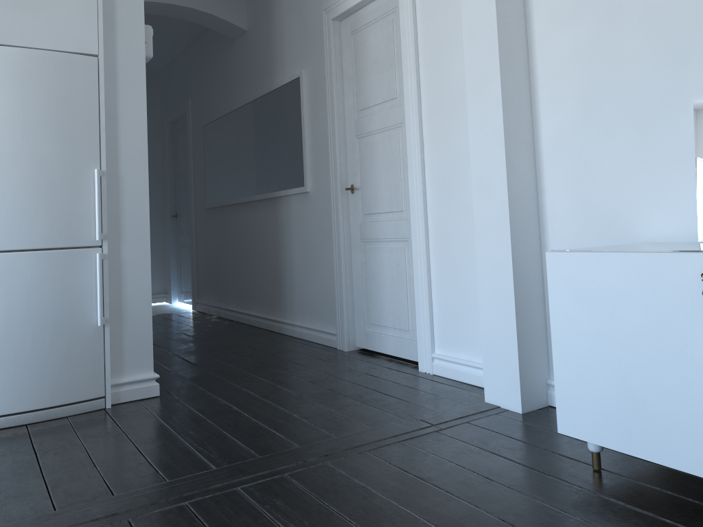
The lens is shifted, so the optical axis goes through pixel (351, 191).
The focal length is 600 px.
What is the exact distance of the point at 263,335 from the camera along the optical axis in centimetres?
503

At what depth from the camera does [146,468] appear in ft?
7.30

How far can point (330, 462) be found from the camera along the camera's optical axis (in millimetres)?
2196

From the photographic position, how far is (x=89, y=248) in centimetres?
310

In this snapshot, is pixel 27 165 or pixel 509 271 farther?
pixel 27 165

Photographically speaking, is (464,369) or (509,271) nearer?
(509,271)

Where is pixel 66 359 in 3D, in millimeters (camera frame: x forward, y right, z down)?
(2944, -1389, 821)

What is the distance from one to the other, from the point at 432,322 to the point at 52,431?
6.47ft

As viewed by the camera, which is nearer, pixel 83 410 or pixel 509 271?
pixel 509 271

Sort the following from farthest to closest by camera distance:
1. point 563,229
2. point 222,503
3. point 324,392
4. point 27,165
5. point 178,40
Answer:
point 178,40 > point 324,392 > point 27,165 > point 563,229 > point 222,503

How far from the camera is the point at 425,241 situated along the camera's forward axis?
3.46m

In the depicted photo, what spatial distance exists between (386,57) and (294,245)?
5.79 feet

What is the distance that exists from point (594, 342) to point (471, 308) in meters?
1.28

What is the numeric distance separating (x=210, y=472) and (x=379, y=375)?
146 centimetres

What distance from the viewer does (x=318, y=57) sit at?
14.9 ft

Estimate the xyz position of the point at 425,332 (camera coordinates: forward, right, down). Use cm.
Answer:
(346, 42, 81)

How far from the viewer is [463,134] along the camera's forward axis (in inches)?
127

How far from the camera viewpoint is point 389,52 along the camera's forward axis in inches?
153

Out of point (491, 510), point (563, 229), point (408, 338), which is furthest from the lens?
point (408, 338)

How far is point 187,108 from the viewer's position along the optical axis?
714cm

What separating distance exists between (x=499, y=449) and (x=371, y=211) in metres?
2.03

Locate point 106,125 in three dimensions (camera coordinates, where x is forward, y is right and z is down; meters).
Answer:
(3.22, -1.31, -0.35)

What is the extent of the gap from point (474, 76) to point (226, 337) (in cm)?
318
